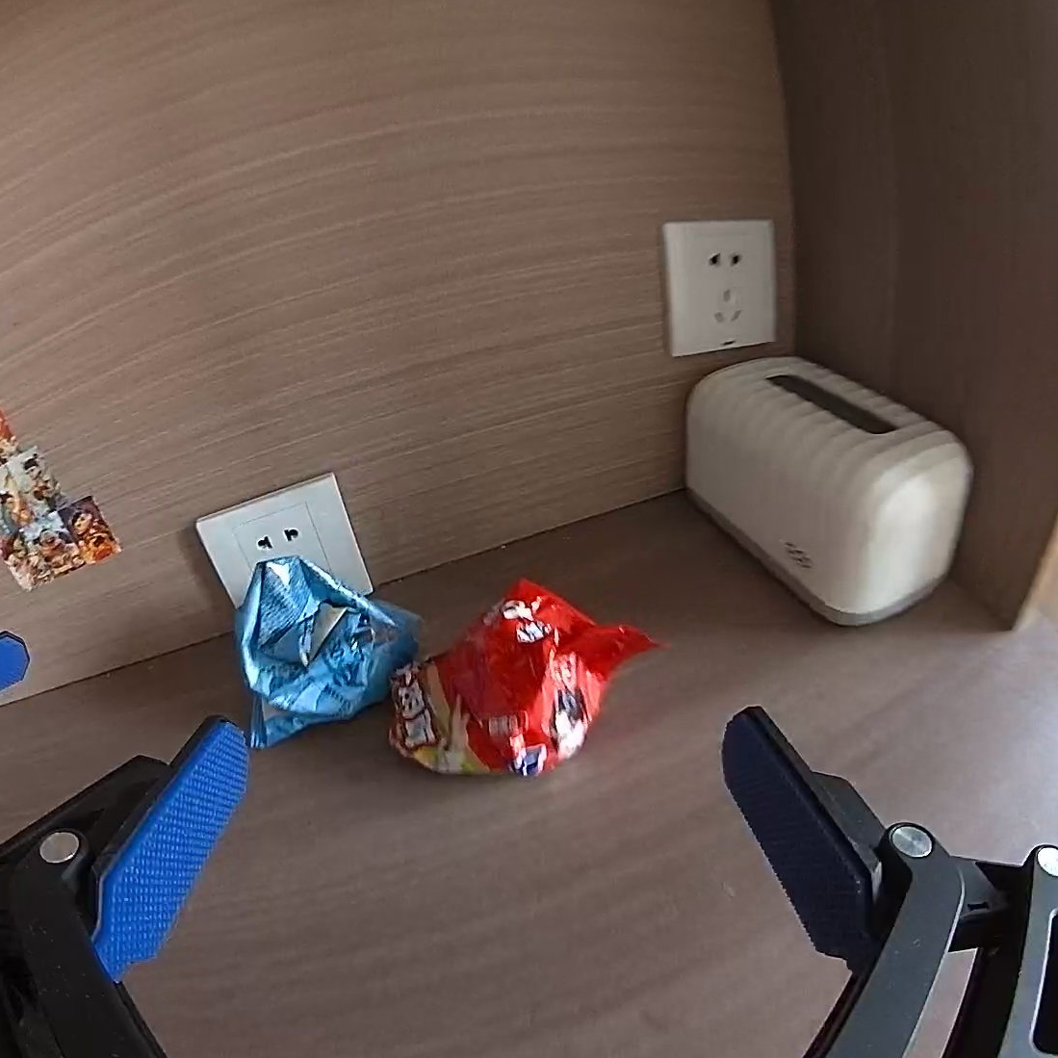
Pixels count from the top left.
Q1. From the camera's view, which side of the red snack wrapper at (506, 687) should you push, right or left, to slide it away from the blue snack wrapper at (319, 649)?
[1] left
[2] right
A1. [1] left

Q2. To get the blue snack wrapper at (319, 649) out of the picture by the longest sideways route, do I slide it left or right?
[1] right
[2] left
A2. [1] right

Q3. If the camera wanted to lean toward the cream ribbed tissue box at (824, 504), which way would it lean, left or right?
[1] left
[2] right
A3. [2] right

